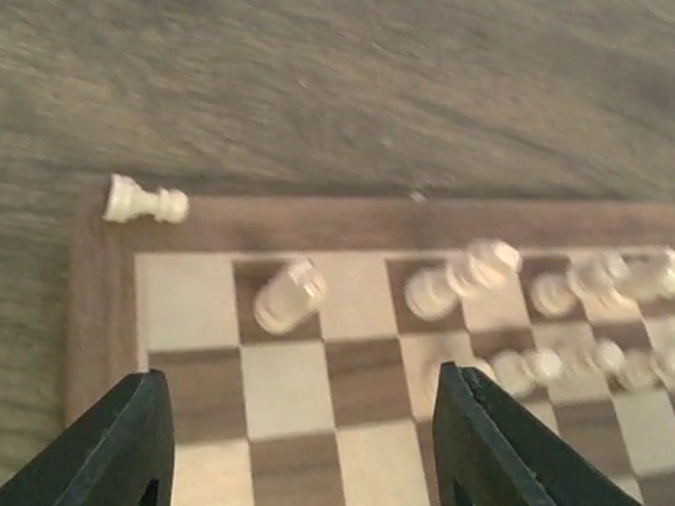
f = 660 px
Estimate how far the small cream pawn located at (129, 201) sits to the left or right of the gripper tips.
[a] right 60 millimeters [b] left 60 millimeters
b
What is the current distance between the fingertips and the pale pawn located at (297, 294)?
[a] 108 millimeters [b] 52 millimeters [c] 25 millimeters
a
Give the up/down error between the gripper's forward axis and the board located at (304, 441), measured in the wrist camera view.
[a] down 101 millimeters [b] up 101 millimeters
a
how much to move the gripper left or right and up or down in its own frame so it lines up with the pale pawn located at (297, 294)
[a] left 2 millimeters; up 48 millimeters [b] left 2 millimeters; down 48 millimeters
b
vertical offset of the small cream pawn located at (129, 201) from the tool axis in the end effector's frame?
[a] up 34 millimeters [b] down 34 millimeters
b
